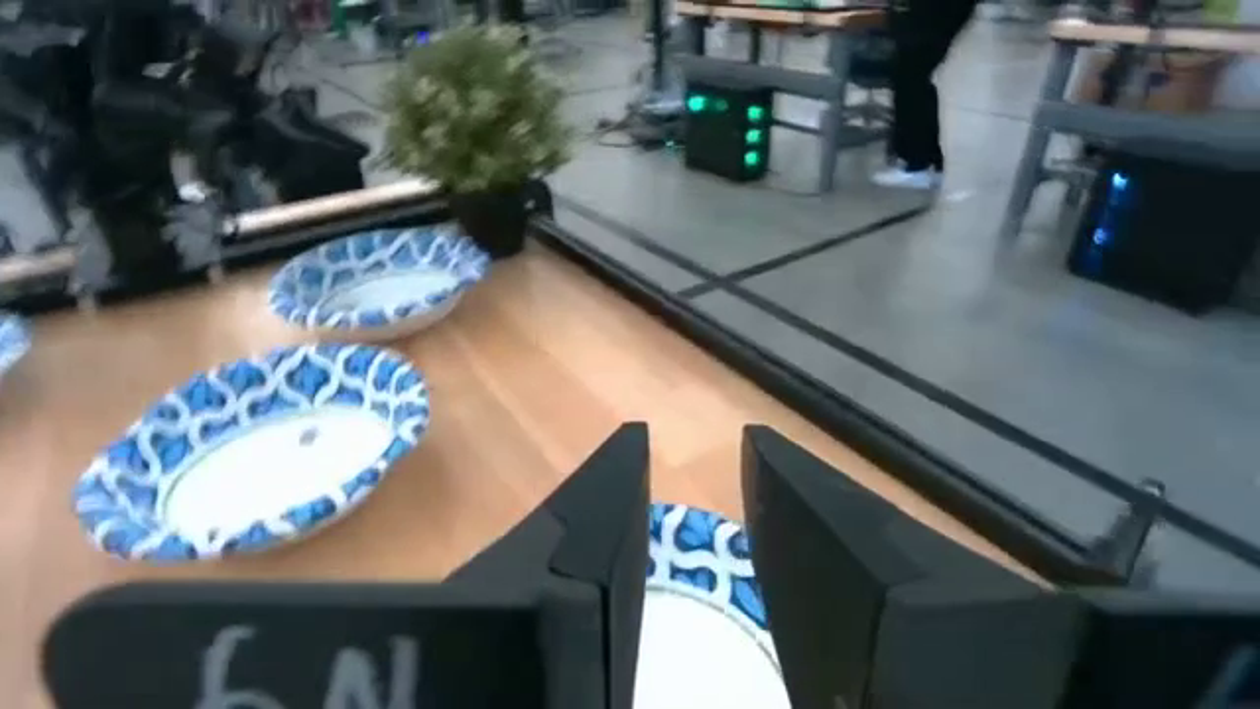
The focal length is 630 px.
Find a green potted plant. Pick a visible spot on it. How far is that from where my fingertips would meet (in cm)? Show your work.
Where the fingertips would meet: at (685, 463), depth ≈ 10.9 cm
Green potted plant: at (475, 130), depth ≈ 56.5 cm
Forward = object depth − fingertip depth = 56.5 − 10.9 = 45.6 cm
Right of the fingertips ≈ -14.4 cm
Down from the fingertips ≈ -21.9 cm
Distance = √(forward² + right² + down²) = √(45.6² + (-14.4)² + (-21.9)²) = 52.6 cm
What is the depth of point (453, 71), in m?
0.566
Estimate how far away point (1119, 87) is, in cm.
279.5
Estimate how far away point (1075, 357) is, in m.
2.068
